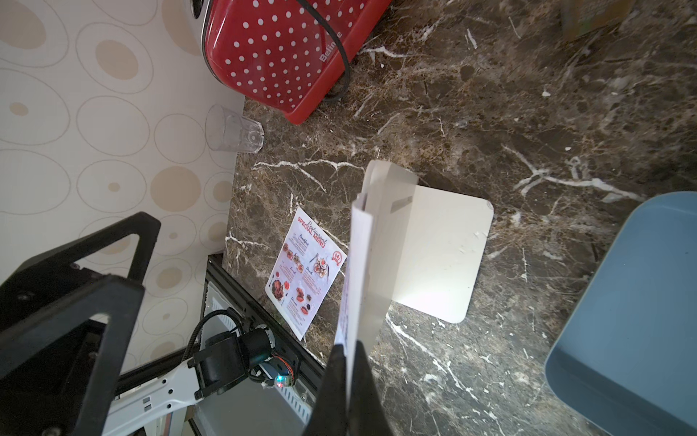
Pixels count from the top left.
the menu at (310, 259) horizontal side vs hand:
left
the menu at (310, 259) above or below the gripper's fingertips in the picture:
above
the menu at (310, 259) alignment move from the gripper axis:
left 71 mm and down 182 mm
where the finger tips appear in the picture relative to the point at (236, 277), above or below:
below
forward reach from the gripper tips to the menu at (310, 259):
311 mm
